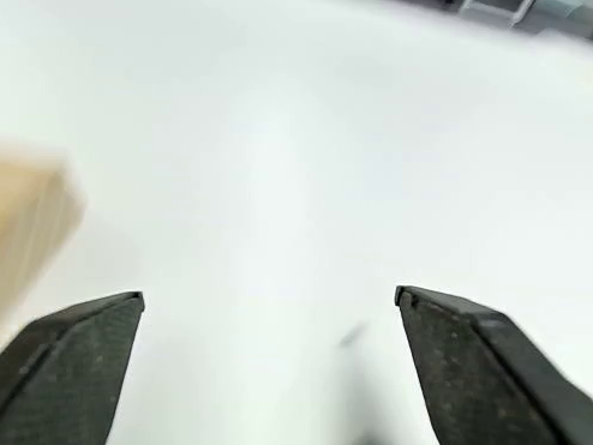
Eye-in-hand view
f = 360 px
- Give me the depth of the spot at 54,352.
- Its depth is about 0.059 metres.
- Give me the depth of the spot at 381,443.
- Its depth is about 0.107 metres.
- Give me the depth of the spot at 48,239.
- Its depth is about 0.128 metres.
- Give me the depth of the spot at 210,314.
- Its depth is about 0.125 metres.
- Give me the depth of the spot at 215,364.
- Its depth is about 0.113 metres.
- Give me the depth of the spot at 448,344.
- Its depth is about 0.074 metres.
